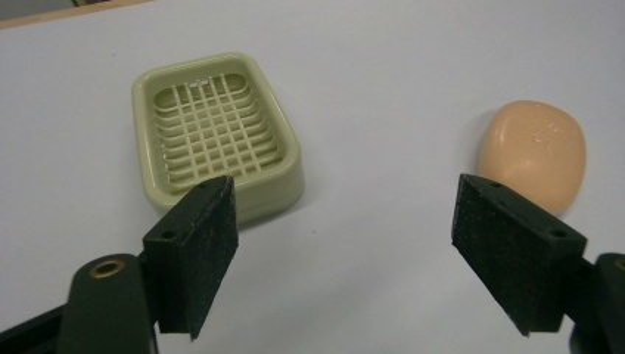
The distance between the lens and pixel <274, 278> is 6.6in.
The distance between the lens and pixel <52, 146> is 8.7in.
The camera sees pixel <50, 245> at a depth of 7.0in.
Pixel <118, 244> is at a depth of 7.0in.
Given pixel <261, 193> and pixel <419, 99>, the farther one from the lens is pixel <419, 99>.
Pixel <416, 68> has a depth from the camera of 10.9in.
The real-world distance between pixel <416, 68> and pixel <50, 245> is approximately 11.3in.
